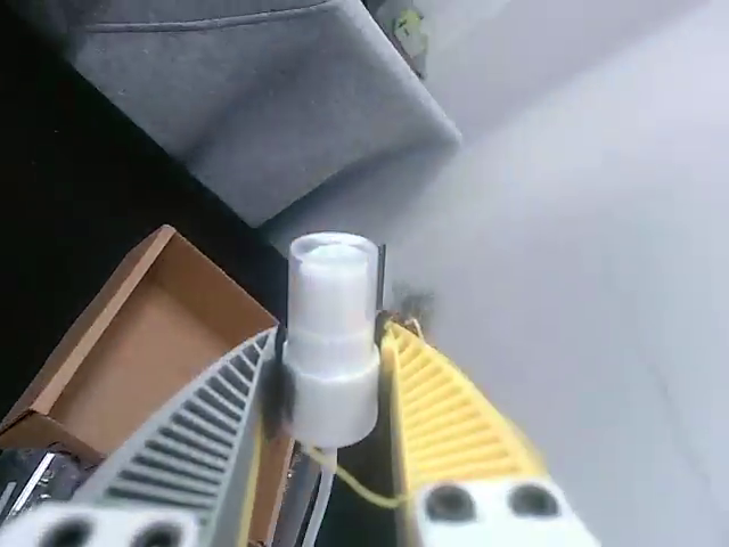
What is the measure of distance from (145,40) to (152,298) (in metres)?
0.288

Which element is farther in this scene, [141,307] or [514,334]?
[514,334]

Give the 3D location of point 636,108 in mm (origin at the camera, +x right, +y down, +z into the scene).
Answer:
(326, -179, 595)

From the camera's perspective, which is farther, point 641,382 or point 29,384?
point 641,382

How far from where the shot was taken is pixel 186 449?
8.8 cm

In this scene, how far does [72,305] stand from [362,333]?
1.022 feet

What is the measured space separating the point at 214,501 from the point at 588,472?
614 millimetres

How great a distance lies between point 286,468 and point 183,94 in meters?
0.412

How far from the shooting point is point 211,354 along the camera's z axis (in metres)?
0.417

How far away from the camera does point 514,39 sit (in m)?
0.684

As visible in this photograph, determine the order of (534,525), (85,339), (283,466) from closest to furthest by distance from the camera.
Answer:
1. (534,525)
2. (85,339)
3. (283,466)

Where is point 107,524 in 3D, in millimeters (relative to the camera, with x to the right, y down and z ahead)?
(-33, 35, 70)

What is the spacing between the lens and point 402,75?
1.896 feet

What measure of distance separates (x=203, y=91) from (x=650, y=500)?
65.1cm

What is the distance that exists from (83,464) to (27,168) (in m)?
0.243

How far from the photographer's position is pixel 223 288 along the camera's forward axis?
0.430 metres

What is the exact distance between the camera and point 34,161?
1.344 feet

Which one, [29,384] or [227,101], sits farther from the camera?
[227,101]

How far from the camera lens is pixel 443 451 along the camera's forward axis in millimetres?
91

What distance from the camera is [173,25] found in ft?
1.698

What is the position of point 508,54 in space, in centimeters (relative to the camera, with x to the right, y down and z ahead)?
(20.7, -27.9, 68.6)

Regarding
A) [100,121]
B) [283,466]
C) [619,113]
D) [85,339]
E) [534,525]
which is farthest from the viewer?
[619,113]

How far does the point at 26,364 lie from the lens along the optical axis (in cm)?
31.4
